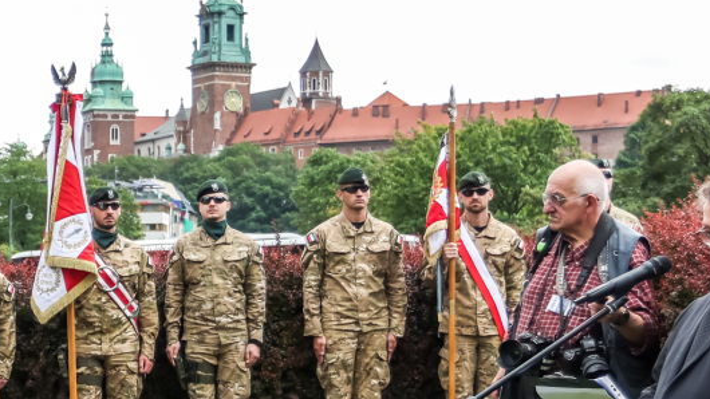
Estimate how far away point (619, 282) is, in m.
4.15
